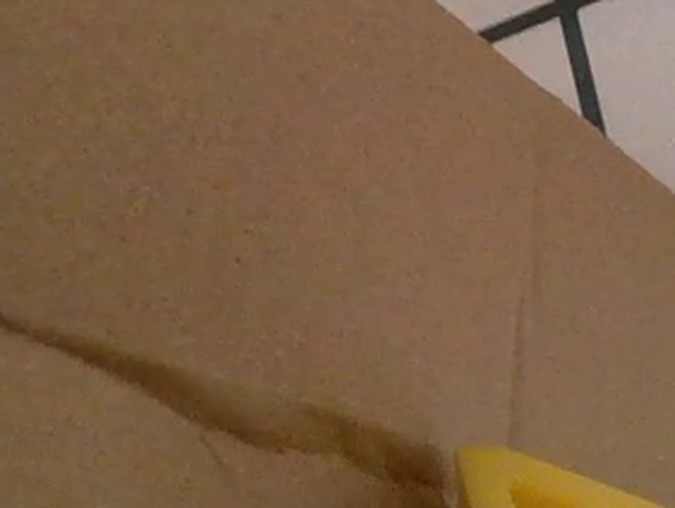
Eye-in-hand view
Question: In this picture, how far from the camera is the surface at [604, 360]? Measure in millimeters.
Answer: Depth: 126 mm.

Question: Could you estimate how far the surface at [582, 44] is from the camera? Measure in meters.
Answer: Roughly 0.184 m.

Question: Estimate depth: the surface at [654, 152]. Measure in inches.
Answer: It's 6.9 in away.

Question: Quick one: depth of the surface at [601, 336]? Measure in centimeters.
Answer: Roughly 12.7 cm from the viewpoint.

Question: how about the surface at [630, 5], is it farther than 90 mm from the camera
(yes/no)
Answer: Yes

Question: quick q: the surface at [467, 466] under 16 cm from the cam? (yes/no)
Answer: Yes

